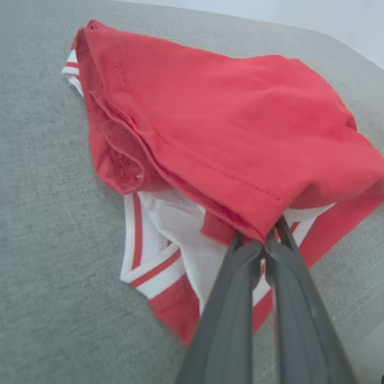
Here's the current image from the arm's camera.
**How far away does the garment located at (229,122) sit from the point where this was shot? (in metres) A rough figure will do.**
Its depth is about 0.16 metres.

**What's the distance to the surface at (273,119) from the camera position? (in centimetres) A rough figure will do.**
The surface at (273,119) sits about 17 centimetres away.

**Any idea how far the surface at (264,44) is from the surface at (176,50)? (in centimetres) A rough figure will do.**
I'd say 23 centimetres.

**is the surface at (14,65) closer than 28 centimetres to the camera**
Yes

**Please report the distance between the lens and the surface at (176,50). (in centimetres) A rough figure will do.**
20 centimetres or so.

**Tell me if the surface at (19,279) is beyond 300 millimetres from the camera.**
No

